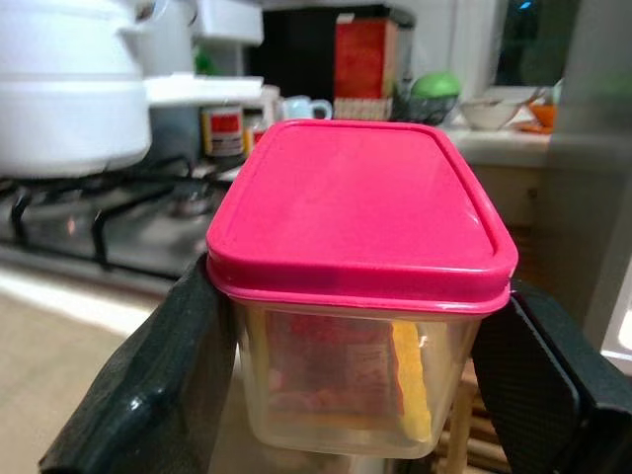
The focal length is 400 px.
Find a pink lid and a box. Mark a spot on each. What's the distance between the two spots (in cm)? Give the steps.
Pink lid: pixel (352, 214), depth ≈ 8.7 cm
Box: pixel (362, 256), depth ≈ 7.1 cm
Offset across the image ≈ 0.8 cm
Depth offset = 8.7 - 7.1 = 1.6 cm
Distance = √(offset across the image² + depth offset²) = √(0.8² + 1.6²) = 1.8 cm
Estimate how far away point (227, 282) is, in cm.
7.3
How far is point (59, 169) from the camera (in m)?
0.411
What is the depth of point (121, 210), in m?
0.360
